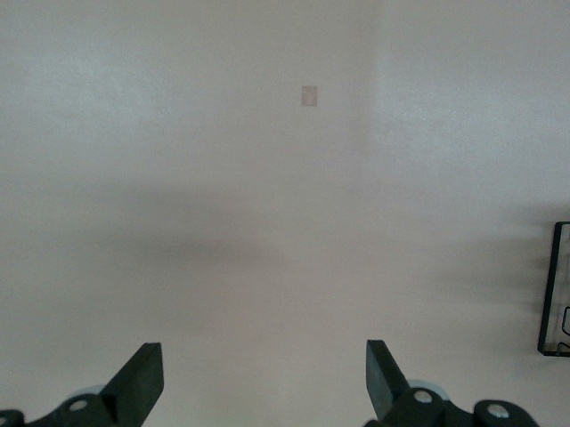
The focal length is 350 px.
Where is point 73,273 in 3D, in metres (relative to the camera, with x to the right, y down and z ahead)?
(-0.372, 0.098, 0.595)

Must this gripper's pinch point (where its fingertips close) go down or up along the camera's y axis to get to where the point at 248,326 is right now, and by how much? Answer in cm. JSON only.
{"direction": "down", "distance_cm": 12.6}

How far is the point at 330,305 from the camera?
0.580 metres

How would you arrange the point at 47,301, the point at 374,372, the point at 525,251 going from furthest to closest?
the point at 47,301, the point at 525,251, the point at 374,372

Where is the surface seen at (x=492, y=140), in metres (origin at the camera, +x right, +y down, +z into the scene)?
(0.309, -0.117, 0.516)

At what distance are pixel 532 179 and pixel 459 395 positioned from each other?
384 millimetres

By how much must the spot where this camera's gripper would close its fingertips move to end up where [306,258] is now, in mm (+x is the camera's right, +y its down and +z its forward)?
(41, 5, 402)

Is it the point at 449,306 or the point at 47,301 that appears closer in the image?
the point at 449,306

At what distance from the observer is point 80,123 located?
0.546 m

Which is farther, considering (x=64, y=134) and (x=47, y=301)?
(x=47, y=301)

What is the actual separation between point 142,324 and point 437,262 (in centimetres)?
51.3

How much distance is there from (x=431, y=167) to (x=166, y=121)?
1.371ft

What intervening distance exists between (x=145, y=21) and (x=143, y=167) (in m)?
0.218

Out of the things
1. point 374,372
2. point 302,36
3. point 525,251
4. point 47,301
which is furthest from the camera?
point 47,301

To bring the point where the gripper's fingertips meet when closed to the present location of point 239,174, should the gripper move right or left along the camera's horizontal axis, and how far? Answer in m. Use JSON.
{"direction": "left", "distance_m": 0.067}

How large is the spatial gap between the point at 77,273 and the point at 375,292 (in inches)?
20.16

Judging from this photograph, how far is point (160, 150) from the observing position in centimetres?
54.7

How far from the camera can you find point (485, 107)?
1.668 ft

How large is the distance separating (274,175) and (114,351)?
43.2 cm

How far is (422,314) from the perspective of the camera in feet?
1.882

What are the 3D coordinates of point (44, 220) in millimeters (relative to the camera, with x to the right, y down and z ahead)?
(-411, 5, 579)

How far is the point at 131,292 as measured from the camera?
0.595 metres

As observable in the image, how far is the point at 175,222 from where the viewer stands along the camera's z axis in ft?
1.864

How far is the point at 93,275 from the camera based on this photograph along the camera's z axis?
593 mm

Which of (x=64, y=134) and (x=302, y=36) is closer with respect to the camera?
(x=302, y=36)

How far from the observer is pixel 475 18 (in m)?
0.487

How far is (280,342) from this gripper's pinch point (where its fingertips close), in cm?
45.9
